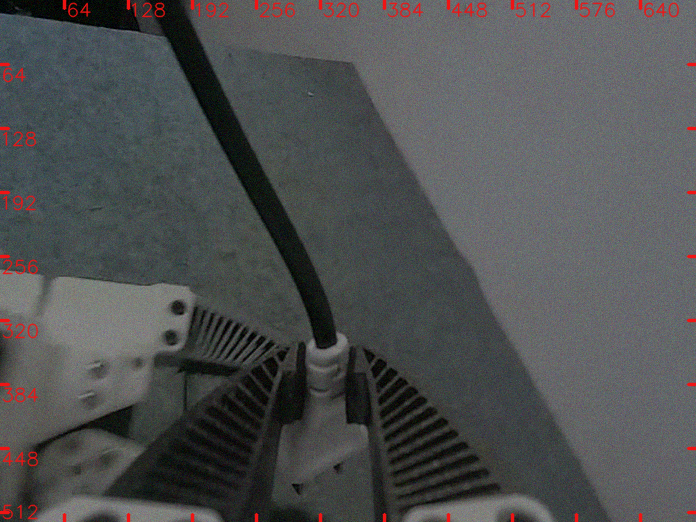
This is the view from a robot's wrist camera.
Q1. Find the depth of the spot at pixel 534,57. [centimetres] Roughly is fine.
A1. 53 centimetres

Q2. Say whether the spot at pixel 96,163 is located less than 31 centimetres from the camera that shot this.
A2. No

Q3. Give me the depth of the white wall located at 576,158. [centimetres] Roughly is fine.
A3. 51 centimetres

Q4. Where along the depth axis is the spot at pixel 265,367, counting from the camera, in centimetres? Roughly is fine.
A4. 11 centimetres

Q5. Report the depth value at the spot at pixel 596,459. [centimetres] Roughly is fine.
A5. 51 centimetres

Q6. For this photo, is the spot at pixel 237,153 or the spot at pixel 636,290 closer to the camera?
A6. The spot at pixel 237,153

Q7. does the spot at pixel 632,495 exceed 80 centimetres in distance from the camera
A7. No

